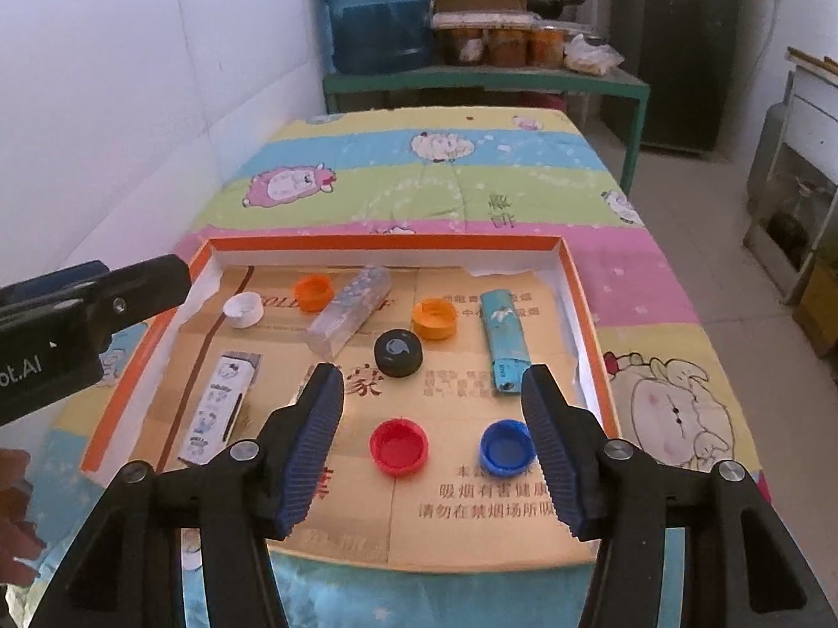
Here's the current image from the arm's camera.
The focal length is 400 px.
Question: If you slide a card upward over the picture from the bottom, which of the black cap seen at (399,353) or the blue cap seen at (508,448) disappears later?
Answer: the black cap

Question: Suppose the blue cap seen at (508,448) leans over sideways onto the white patterned lighter seen at (217,408). Which side of the blue cap seen at (508,448) should be propped, right or left, camera's view?
Answer: left

Question: To widen the gap between the red cap seen at (399,447) and the white cap seen at (244,309) by moving only the white cap seen at (244,309), should it be shoved left or right in the image?
Answer: left

Question: If the box drawn around the white cap seen at (244,309) is expanded until it covers the red cap seen at (399,447) too, which vertical edge of the box stays where it was, the left or right one?
Answer: left

Question: Sweeping your gaze from the left side of the picture, which of the blue cap seen at (508,448) or the white patterned lighter seen at (217,408) would you notice earlier?
Answer: the white patterned lighter

